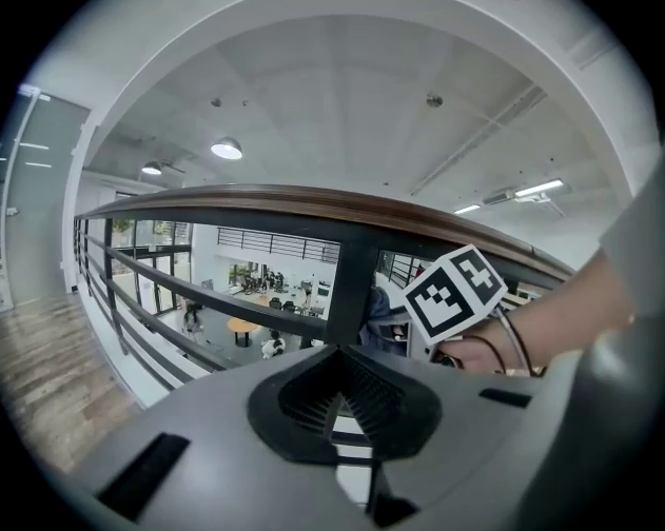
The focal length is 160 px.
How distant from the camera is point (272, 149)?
3957 millimetres

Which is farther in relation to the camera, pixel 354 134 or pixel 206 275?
pixel 206 275

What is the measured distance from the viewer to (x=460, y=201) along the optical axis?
4693 mm

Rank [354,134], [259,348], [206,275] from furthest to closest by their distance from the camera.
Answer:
[206,275] > [259,348] > [354,134]

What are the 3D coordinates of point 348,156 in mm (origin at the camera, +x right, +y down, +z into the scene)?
(451, -3259, 4195)

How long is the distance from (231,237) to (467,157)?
9079mm

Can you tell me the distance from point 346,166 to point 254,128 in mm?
3048

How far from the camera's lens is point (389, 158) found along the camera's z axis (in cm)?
383.2

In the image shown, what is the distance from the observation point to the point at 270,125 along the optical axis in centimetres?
295.6

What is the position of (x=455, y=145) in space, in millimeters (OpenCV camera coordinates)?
(2659, -2627, 2426)

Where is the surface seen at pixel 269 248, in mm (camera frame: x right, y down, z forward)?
(-2777, -764, 6734)

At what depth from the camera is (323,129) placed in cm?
310.7

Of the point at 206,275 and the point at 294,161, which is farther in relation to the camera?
the point at 206,275

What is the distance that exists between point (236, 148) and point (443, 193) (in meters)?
6.063

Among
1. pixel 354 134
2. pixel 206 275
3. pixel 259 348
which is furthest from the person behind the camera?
pixel 206 275

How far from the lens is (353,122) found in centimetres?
277.9

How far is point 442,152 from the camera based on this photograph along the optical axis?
9.311ft

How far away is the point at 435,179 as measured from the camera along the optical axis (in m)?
3.976

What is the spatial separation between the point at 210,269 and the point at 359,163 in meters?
8.048

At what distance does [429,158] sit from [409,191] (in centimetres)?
217.7

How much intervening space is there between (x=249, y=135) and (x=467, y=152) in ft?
17.129

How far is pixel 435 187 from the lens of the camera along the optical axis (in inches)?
174.52
